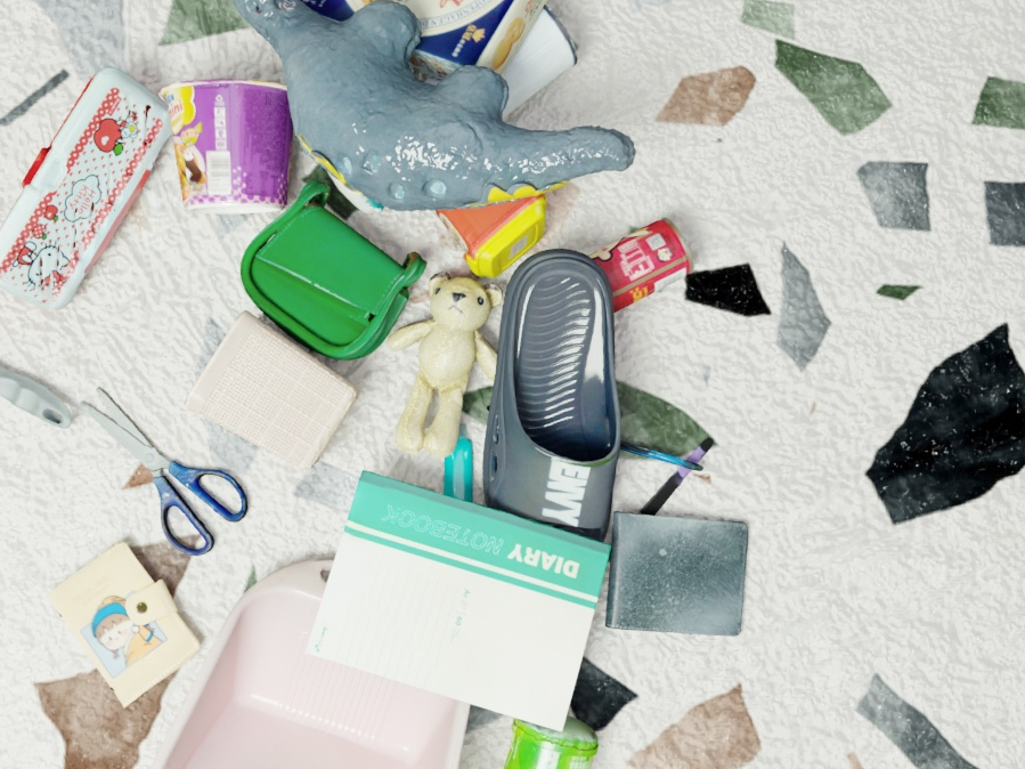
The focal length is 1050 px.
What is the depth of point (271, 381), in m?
0.806
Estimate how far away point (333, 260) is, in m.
0.833
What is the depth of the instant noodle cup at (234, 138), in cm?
85.9
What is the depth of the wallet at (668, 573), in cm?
87.2
